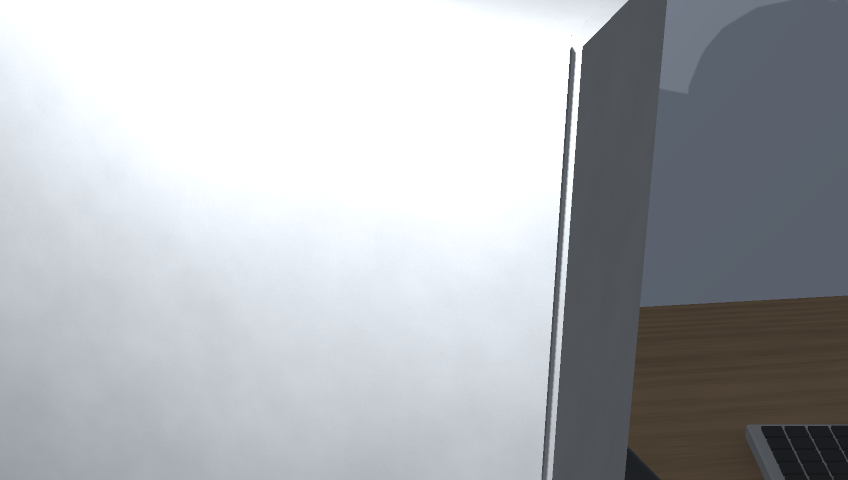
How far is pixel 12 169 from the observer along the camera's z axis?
2.913 feet

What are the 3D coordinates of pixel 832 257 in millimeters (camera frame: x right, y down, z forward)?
(439, 19, 1895)

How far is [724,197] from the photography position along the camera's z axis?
1.84 metres

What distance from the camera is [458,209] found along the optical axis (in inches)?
31.82

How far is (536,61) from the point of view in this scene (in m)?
0.77

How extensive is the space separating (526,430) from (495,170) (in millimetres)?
131

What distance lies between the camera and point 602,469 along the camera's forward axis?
965 mm

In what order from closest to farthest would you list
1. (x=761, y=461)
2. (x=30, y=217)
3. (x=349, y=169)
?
1. (x=349, y=169)
2. (x=30, y=217)
3. (x=761, y=461)

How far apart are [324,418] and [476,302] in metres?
0.11

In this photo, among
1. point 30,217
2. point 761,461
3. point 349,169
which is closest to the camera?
point 349,169

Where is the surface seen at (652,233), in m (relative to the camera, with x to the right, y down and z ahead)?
(0.239, -0.007, 1.841)

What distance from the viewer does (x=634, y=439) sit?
4.654 ft

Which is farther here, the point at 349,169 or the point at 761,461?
the point at 761,461

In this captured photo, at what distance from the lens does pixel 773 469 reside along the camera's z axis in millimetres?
1355

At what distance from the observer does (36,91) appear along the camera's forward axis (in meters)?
0.86

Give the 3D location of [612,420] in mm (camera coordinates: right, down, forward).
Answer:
(104, 99, 969)

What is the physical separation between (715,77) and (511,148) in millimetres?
1036

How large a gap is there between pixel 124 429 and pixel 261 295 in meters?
0.12

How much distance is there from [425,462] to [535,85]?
0.21m

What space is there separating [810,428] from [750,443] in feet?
0.16

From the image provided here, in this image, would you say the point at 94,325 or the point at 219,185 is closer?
the point at 219,185

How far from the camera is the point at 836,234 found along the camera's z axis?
188.4 cm
